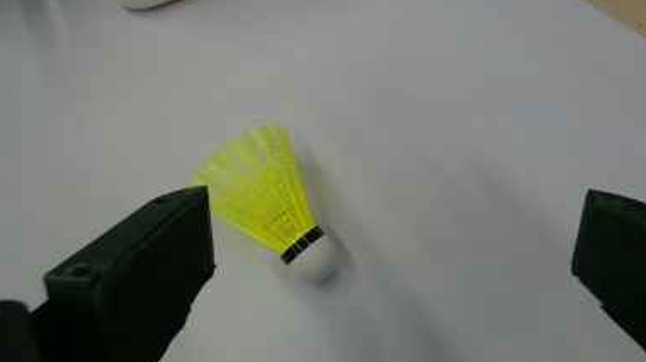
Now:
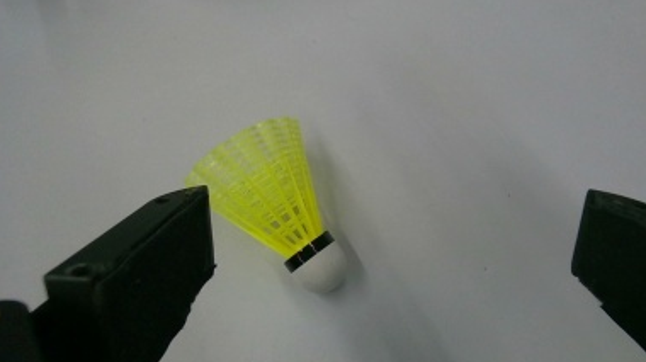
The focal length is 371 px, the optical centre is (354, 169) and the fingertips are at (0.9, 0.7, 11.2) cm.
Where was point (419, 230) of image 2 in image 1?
[402, 223]
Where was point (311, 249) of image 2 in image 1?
[304, 242]
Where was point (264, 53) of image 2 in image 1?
[250, 72]
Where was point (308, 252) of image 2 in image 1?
[302, 244]
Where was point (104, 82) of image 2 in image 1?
[98, 104]
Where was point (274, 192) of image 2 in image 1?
[269, 192]
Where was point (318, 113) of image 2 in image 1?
[304, 123]
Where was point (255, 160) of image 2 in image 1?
[251, 163]
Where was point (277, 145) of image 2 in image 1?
[270, 149]
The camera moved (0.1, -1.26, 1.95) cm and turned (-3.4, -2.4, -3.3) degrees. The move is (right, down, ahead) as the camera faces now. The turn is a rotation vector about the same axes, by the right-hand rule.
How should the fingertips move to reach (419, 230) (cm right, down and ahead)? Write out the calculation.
In image 1: (402, 223)
Lens distortion: small
Without the rotation = (402, 223) rotated by (3.4, 2.4, 3.3) degrees = (415, 204)
Shift in y = 204 - 230 = -26 px
Pixels from centre = 204 - 169 = 35 px
Depth = (focal length · move down - pixels from centre · move ahead) / shift = (371 · (-1.26) - 35 · 1.95) / (-26) = (-467.46 - 68.25) / (-26) = -535.71 / (-26) = 20.6 cm
Right of the camera = (x - centre x) · depth / focal length = (419 - 354) · 20.6 / 371 = 3.6 cm
Down from the camera = (y - centre y) · depth / focal length = (230 - 169) · 20.6 / 371 = 3.4 cm
Offset = (right, down, depth) - fingertips = (3.6, 3.4, 20.6) - (0.9, 0.7, 11.2) = (2.7, 2.7, 9.4) cm
Would the fingertips close on that exact spot? no
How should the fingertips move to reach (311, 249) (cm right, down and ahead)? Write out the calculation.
In image 1: (304, 242)
Lens distortion: small
Without the rotation = (304, 242) rotated by (3.4, 2.4, 3.3) degrees = (317, 217)
Shift in y = 217 - 249 = -32 px
Pixels from centre = 217 - 169 = 48 px
Depth = (focal length · move down - pixels from centre · move ahead) / shift = (371 · (-1.26) - 48 · 1.95) / (-32) = (-467.46 - 93.6) / (-32) = -561.06 / (-32) = 17.5 cm
Right of the camera = (x - centre x) · depth / focal length = (311 - 354) · 17.5 / 371 = -2.0 cm
Down from the camera = (y - centre y) · depth / focal length = (249 - 169) · 17.5 / 371 = 3.8 cm
Offset = (right, down, depth) - fingertips = (-2.0, 3.8, 17.5) - (0.9, 0.7, 11.2) = (-2.9, 3.1, 6.3) cm
Would the fingertips close on that exact spot? no
